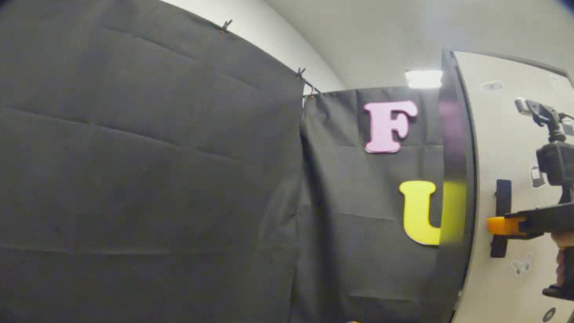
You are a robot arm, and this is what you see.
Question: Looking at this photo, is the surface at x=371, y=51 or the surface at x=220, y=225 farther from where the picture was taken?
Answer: the surface at x=371, y=51

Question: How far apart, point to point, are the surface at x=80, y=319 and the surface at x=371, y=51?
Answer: 331.8 cm

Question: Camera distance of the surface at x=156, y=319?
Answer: 57.5 cm

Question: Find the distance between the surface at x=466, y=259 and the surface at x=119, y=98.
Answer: 98.9 cm

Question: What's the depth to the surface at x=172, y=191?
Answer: 74.3 cm

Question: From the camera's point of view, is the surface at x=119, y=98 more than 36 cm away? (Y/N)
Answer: Y

